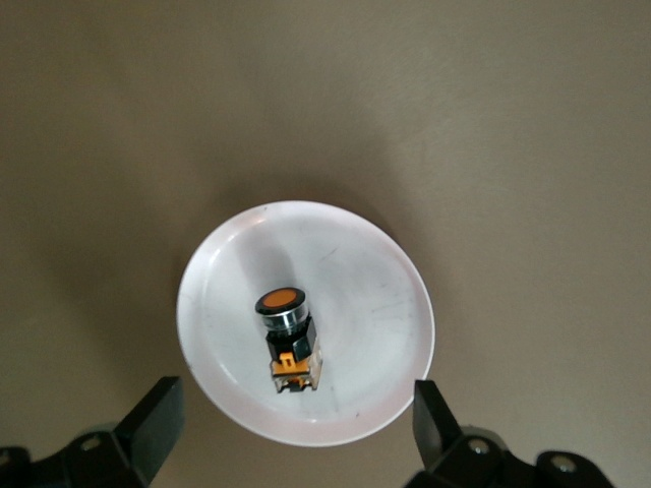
<question>camera distance: pixel (399, 96) less than pixel (256, 301)? True or false?</question>
<answer>True.</answer>
<question>Q: distance between pixel (399, 96) and pixel (154, 470) (inches)? A rough figure will do. Digits only.</question>
<answer>9</answer>
<question>Between pixel (394, 155) and pixel (571, 138), what's the distance (inches)? A rough figure will do. Digits only.</question>
<answer>4</answer>
<question>Which is nearer to the camera, would you say: pixel (571, 138) or pixel (154, 470)?</question>
<answer>pixel (154, 470)</answer>
<question>please estimate depth for pixel (513, 211)
(in inches) A rough figure will do. Digits only.</question>
<answer>10</answer>
